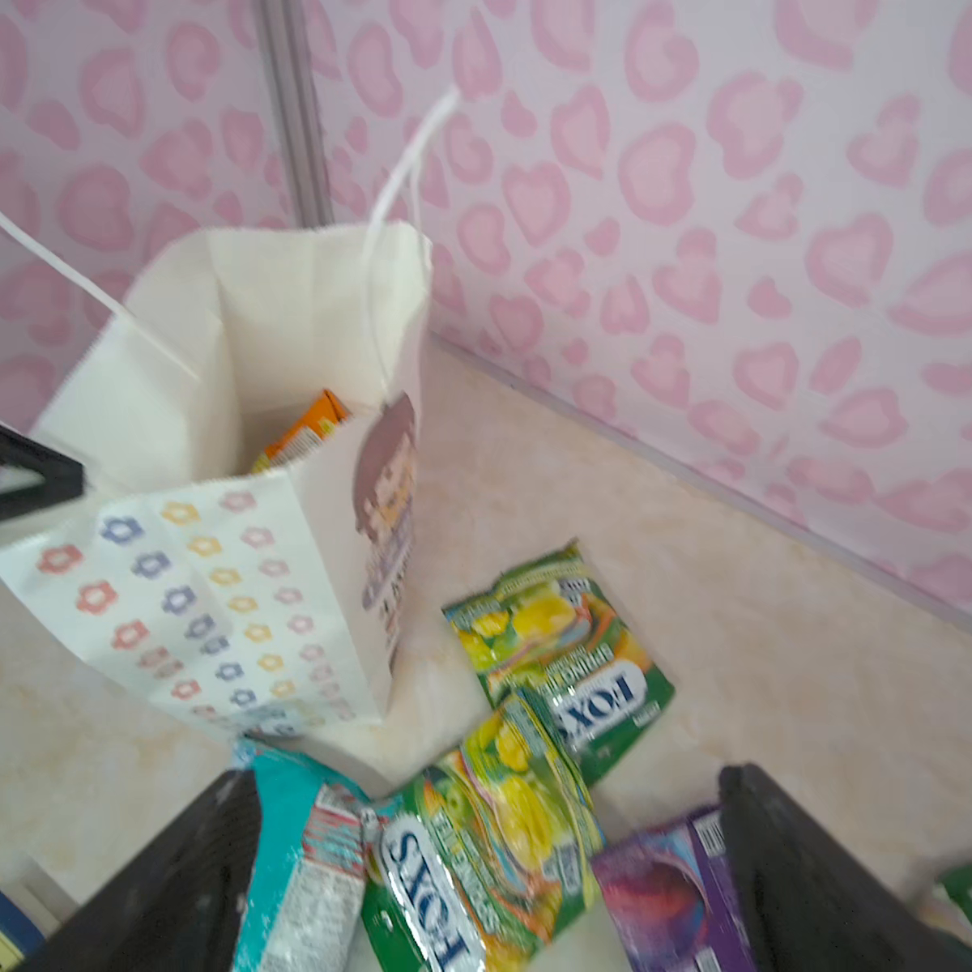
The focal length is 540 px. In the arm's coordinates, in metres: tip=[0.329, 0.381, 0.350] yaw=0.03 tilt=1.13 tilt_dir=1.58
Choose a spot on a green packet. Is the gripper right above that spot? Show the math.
Green packet: at (542, 629)
Where the gripper would land: (457, 905)
Error right in the image ~ 0.066 m
Error up in the image ~ 0.171 m
Image right, in the arm's axes = (cos(yaw), sin(yaw)) = (cos(0.03), sin(0.03)) = (1.000, 0.030)
Image up, in the arm's axes = (-sin(yaw), cos(yaw)) = (-0.030, 1.000)
Move = error right * image right + error up * image up = 0.066 * (1.000, 0.030) + 0.171 * (-0.030, 1.000) = (0.061, 0.173) m
Target = tip + move = (0.329, 0.381) + (0.061, 0.173) = (0.390, 0.554) m
Length of the move = sqrt(0.061**2 + 0.173**2) = 0.183 m
Lined up (within 0.02 m)? 0.183 >= 0.02, so no
